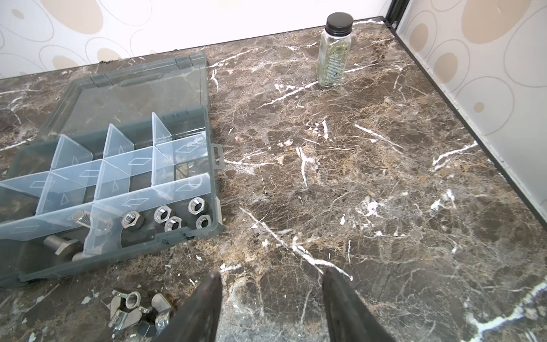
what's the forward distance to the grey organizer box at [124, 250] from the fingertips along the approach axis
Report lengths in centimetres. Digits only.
10.0
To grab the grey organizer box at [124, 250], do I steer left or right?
left
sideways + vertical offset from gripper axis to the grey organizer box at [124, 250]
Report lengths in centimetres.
left by 17.1; down by 9.2
